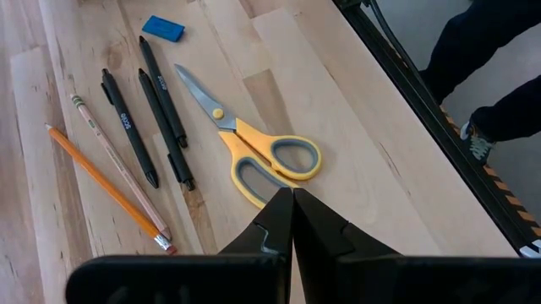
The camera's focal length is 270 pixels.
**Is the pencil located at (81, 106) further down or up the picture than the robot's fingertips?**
Up

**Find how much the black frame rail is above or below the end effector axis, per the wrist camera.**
Down by 8.4 centimeters

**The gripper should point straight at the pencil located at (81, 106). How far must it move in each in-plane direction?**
Left by 20.5 centimeters and up by 0.7 centimeters

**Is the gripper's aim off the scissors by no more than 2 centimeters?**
No

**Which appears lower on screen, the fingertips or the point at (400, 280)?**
The point at (400, 280)

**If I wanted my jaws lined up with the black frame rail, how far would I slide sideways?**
Right by 19.2 centimeters

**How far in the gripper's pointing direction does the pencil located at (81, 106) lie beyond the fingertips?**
17.9 centimeters

